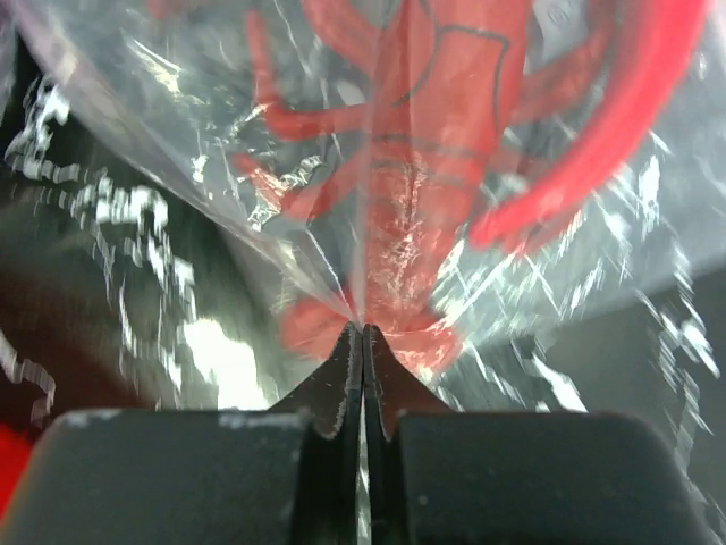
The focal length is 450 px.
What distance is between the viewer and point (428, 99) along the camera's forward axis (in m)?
0.182

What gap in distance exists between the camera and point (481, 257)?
0.664ft

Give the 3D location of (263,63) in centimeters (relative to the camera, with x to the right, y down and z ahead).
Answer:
(-4.3, -8.8, 18.2)

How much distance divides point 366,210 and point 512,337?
0.093 m

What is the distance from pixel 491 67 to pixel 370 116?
0.054 meters

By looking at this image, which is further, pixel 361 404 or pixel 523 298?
pixel 523 298

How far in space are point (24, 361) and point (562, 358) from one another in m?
0.256

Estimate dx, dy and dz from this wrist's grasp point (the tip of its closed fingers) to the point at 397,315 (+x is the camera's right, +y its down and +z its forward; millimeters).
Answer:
(15, -2, 53)

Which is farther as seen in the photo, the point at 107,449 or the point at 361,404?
the point at 361,404

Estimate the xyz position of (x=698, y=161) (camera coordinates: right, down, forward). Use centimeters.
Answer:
(14.8, -5.2, 19.7)

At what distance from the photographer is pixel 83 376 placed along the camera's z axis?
209 millimetres

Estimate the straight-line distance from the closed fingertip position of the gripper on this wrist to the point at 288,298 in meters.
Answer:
0.065

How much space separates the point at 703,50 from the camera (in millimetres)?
185

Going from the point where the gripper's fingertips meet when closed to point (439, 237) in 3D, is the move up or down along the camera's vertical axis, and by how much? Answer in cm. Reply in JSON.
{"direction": "up", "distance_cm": 3.7}

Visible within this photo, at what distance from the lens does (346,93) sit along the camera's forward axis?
18.4 cm

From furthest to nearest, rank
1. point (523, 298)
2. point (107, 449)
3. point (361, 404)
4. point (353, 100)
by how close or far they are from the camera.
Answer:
1. point (523, 298)
2. point (353, 100)
3. point (361, 404)
4. point (107, 449)

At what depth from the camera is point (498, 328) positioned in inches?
8.31

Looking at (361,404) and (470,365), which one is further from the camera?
(470,365)

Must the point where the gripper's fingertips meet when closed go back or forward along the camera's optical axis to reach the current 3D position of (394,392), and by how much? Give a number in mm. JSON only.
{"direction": "back", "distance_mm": 60}

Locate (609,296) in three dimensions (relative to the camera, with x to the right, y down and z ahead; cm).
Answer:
(11.5, 0.9, 21.0)

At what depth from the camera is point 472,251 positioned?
7.92 inches

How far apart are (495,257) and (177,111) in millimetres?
151

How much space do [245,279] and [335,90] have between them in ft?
0.298

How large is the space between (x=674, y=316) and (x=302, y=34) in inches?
8.40

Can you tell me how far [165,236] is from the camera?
196 millimetres

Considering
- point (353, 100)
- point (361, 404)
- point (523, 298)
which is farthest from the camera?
point (523, 298)

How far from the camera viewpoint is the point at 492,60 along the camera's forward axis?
0.593ft
